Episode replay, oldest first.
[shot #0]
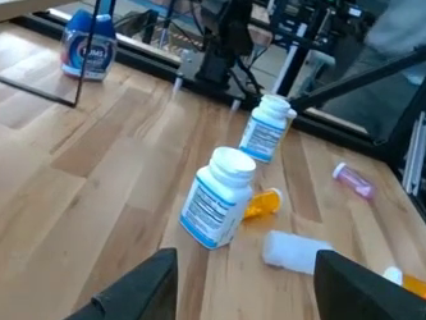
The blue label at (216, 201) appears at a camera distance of three hundred fifty-nine millimetres.
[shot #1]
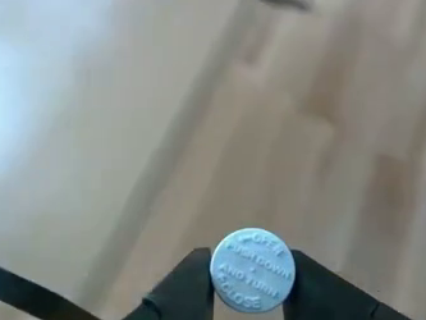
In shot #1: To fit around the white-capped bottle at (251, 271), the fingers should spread eighteen millimetres.
